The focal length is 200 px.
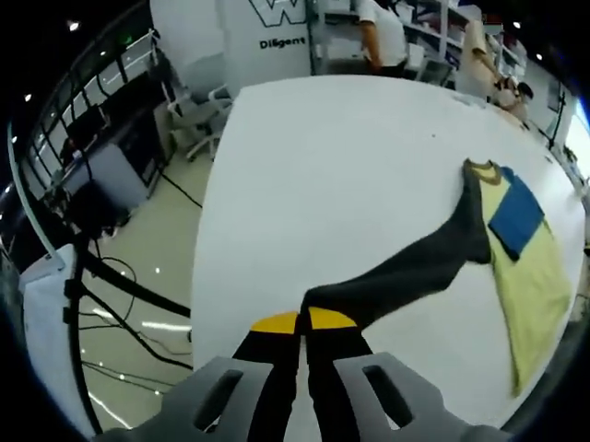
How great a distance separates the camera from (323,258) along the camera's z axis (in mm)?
207

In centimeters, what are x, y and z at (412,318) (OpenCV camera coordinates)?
(11.3, 9.8, 15.5)

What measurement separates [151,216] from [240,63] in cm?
191.4

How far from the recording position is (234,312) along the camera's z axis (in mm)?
178

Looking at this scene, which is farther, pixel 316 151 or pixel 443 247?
pixel 316 151

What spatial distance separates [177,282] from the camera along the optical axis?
101.6cm

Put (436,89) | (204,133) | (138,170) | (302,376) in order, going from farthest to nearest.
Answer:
(204,133) → (138,170) → (436,89) → (302,376)

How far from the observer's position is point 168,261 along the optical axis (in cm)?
110.5

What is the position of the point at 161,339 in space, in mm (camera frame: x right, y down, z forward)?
(-837, 720, 804)

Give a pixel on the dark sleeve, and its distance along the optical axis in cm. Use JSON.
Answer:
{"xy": [407, 268], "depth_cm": 16.9}

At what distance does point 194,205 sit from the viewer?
137.6 centimetres

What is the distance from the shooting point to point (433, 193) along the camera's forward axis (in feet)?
0.81

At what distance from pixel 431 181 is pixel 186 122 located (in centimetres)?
189.5

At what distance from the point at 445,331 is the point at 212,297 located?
0.839 feet

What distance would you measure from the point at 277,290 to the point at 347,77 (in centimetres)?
86.5

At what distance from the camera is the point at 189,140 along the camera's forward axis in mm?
1794

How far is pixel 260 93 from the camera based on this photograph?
1.930 feet

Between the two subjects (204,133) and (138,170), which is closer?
(138,170)
